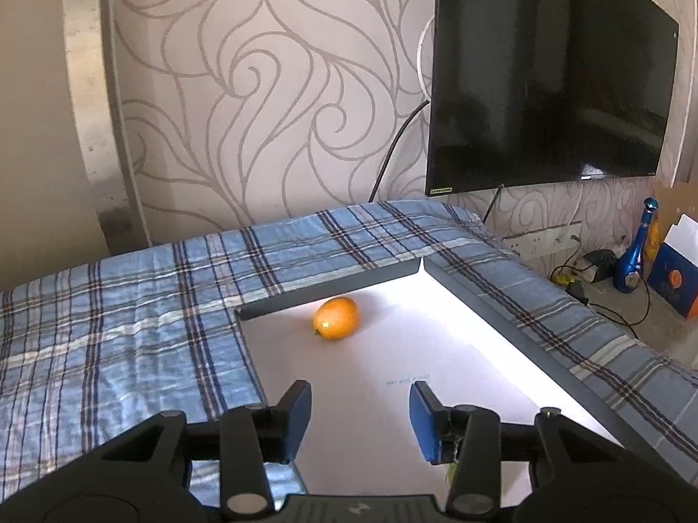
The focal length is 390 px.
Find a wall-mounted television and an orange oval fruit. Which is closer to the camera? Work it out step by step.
Wall-mounted television: pixel (554, 77), depth ≈ 57.0 cm
Orange oval fruit: pixel (337, 317), depth ≈ 29.2 cm
Comparison: 29.2 < 57.0
Answer: orange oval fruit
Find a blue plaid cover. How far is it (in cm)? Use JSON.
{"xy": [61, 361], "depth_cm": 27.7}
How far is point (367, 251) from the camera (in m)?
0.43
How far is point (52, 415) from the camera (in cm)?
22.8
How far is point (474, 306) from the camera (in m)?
0.29
